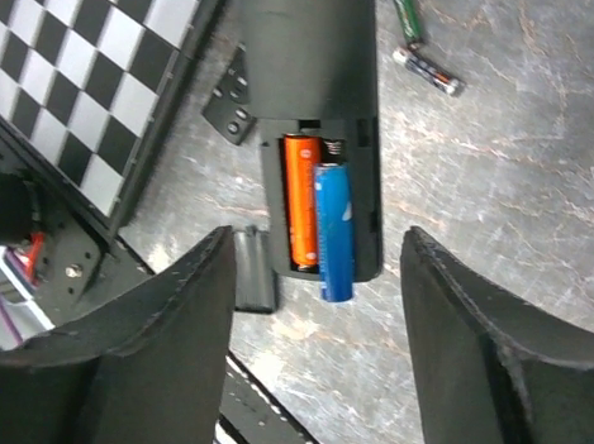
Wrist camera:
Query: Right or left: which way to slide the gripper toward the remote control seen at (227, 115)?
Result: The answer is left.
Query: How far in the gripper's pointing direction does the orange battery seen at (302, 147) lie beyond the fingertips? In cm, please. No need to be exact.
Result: About 3cm, forward only.
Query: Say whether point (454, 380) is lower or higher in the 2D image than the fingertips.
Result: In the 2D image, point (454, 380) appears lower than the fingertips.
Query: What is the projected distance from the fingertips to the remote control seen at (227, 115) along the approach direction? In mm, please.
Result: Approximately 183mm.
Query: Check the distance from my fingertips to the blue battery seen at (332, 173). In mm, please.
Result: 21mm.
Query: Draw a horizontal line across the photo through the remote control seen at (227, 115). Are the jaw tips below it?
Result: Yes.
